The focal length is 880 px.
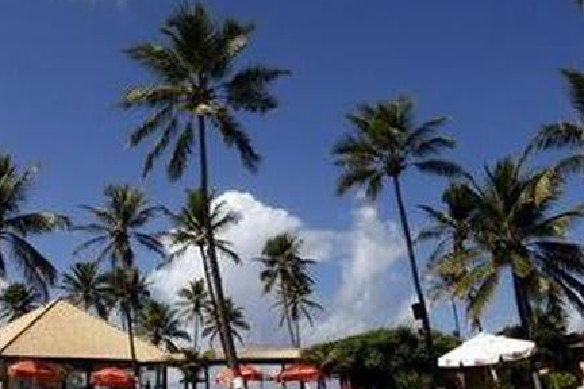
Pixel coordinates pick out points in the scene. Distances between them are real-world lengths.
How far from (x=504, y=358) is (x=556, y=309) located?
35.9 ft

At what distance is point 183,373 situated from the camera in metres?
50.5

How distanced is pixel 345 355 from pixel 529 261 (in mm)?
17620

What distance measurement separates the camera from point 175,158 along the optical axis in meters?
28.6

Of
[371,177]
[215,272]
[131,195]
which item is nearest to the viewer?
[215,272]

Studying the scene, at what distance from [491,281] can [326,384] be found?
20417 mm

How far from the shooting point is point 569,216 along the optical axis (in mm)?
30187

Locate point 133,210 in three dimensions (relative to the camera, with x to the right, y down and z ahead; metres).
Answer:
(-7.99, 0.79, 44.03)

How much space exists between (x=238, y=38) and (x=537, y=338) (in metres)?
22.6

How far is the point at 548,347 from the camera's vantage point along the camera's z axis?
4217cm

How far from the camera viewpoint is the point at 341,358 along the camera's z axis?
45.6 m

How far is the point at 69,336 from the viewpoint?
37.6 metres

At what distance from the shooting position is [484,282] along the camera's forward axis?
1213 inches

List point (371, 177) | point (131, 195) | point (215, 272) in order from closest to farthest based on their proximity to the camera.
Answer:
point (215, 272), point (371, 177), point (131, 195)

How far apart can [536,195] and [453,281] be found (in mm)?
10107

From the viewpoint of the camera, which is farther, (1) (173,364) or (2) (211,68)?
(1) (173,364)

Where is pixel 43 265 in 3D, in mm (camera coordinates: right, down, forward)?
(-9509, 2722, 33436)

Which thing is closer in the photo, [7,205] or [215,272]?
[215,272]

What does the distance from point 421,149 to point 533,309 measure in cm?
810

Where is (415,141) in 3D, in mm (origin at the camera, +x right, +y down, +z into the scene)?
(4357, -1873, 30999)

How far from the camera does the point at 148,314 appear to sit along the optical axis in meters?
70.9

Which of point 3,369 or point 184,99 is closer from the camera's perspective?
point 184,99

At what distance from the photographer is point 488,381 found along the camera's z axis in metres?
46.8
